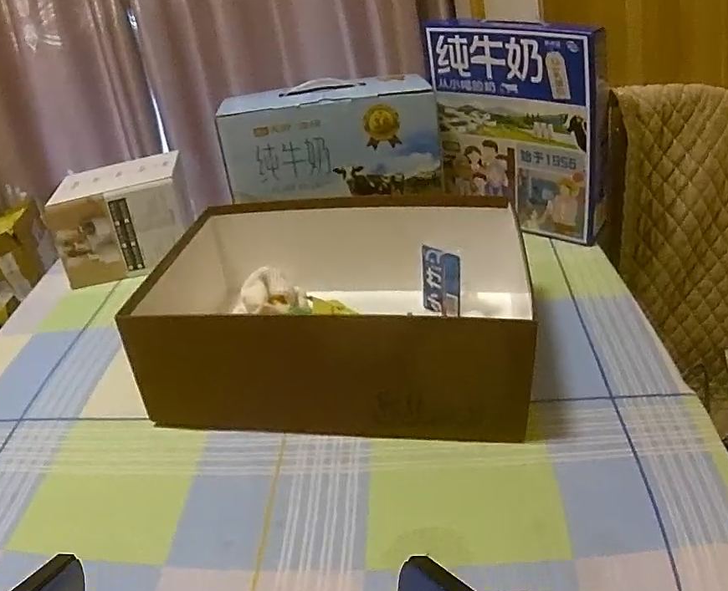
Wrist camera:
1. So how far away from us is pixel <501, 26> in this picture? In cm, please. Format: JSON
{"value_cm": 72.1}
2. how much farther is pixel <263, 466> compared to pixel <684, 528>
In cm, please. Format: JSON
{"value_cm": 8.9}
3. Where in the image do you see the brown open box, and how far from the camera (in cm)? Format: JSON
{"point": [328, 382], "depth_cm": 49.4}
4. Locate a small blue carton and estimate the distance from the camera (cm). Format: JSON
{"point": [441, 279], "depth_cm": 64.0}
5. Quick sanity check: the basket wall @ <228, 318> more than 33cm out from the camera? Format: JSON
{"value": null}
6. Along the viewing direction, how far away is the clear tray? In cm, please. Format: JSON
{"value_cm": null}
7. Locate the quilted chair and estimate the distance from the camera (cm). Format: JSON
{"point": [721, 215], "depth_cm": 86.0}
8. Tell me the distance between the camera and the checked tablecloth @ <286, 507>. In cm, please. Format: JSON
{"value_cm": 45.1}
